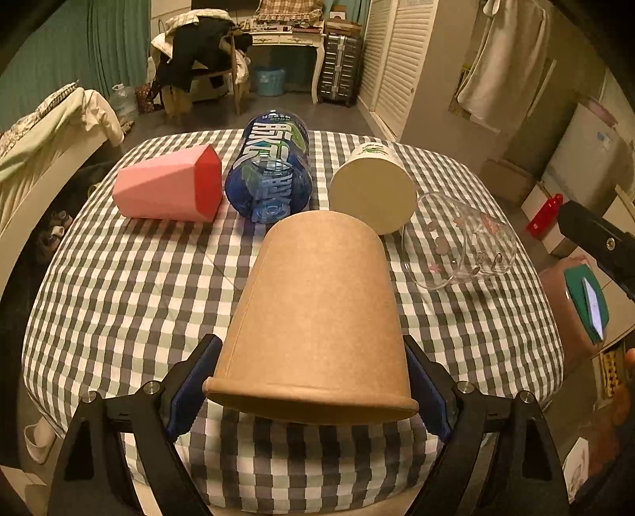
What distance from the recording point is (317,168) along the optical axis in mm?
257

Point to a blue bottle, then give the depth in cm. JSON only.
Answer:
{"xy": [274, 167], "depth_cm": 15.3}

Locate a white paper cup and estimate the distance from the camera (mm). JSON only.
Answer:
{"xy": [373, 187], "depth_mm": 172}

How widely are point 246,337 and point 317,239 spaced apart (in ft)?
0.165

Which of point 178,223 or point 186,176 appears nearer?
point 186,176

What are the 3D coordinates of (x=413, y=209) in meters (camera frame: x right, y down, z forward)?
(0.084, -0.049, 0.179)

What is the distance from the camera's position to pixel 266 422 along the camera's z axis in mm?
116

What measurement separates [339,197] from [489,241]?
122 mm

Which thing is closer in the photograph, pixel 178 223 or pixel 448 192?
pixel 178 223

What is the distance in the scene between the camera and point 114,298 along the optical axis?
14.3 cm

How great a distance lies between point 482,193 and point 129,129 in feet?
8.031

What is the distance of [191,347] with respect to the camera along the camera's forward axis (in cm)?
13.3

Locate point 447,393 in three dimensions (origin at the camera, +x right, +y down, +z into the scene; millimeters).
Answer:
(47, 41, 65)

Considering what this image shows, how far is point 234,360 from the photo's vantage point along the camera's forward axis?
0.227 feet

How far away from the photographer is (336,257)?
0.096 metres

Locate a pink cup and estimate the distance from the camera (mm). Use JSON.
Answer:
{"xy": [167, 187], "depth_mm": 155}

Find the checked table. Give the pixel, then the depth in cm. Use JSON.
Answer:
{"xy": [119, 298], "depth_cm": 14.4}

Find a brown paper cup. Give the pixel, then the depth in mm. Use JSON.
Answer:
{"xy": [318, 318], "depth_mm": 75}

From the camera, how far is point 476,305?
17.4cm

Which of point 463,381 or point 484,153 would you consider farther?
point 484,153

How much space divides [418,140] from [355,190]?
46.56 inches

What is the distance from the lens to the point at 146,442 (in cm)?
4.3

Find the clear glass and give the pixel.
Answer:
(460,242)
